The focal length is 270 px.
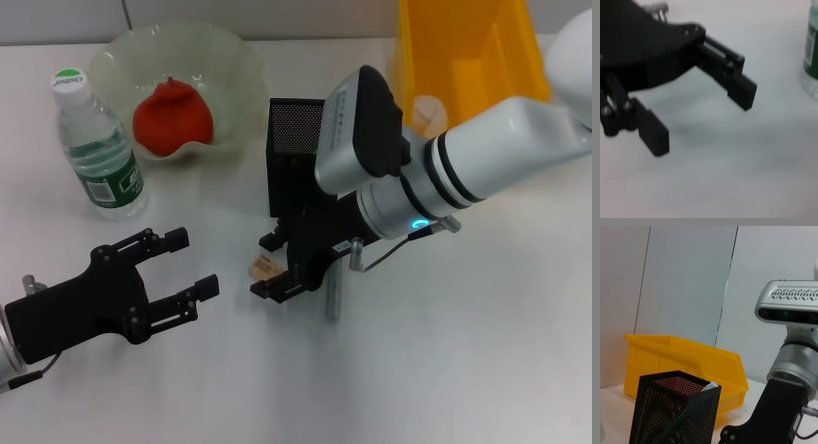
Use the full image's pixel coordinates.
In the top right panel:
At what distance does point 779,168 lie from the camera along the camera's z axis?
0.238m

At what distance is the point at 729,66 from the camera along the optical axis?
17.7 centimetres

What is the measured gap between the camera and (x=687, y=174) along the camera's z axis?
0.815ft

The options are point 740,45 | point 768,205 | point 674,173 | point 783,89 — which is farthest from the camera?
point 740,45

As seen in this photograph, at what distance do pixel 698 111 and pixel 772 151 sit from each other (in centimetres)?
9.4

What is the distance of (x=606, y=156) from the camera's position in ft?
0.908

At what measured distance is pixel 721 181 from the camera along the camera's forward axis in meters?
0.238

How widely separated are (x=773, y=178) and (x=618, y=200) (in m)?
0.133

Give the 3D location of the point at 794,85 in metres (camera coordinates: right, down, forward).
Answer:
(0.097, -0.027, 0.310)

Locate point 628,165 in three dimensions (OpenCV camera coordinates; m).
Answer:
(-0.075, 0.053, 0.265)

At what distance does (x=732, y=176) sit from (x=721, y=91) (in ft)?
0.377

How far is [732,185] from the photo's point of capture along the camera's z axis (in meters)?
0.234

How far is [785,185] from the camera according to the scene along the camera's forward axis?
8.91 inches

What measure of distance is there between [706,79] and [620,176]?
0.490ft

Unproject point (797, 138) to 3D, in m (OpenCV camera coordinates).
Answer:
(0.084, 0.028, 0.258)

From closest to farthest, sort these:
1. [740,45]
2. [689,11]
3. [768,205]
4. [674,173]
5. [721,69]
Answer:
[721,69], [768,205], [674,173], [740,45], [689,11]

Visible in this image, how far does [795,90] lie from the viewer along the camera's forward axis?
30.5cm

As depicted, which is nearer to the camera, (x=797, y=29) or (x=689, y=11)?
(x=797, y=29)

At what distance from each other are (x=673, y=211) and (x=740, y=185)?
58 millimetres

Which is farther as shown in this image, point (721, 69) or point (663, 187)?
point (663, 187)

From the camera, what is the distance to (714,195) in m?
0.230

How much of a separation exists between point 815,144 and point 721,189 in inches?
3.77

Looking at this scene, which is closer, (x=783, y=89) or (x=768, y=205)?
(x=768, y=205)
